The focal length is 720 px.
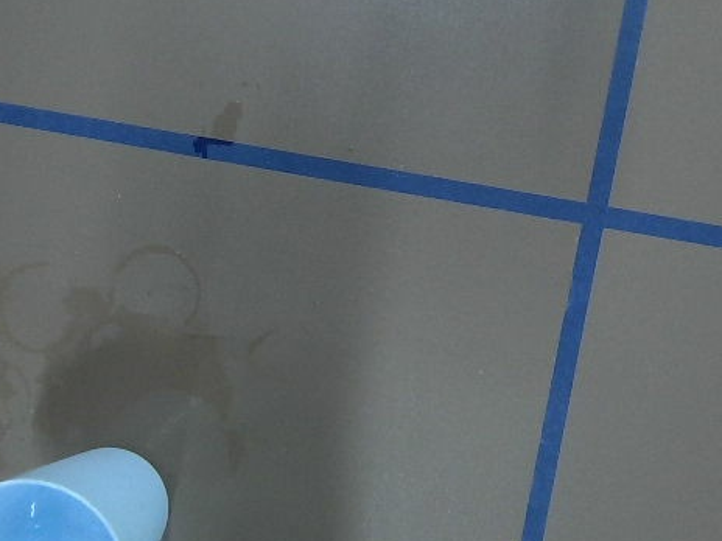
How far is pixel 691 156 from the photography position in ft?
1.106

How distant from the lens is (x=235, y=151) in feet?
1.131

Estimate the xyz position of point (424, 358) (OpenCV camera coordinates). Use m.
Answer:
(0.030, 0.042, 0.346)

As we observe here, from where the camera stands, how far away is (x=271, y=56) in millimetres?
342

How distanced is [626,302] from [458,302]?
7.9cm

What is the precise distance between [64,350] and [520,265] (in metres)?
0.226

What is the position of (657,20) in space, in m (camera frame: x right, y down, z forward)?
(0.138, -0.116, 0.335)

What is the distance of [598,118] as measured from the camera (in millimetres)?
338

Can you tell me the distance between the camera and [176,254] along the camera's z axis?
1.141 ft

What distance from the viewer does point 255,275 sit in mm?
347

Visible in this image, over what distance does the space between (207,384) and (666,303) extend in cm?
22.3

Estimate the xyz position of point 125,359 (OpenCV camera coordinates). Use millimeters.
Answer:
(-116, 44, 351)

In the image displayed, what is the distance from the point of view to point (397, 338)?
1.135ft

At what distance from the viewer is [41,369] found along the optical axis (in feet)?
1.158

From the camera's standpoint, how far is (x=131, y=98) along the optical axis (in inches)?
13.59

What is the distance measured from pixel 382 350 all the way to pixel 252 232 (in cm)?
8.5

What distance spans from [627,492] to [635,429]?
30 mm

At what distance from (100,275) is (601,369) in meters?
0.246
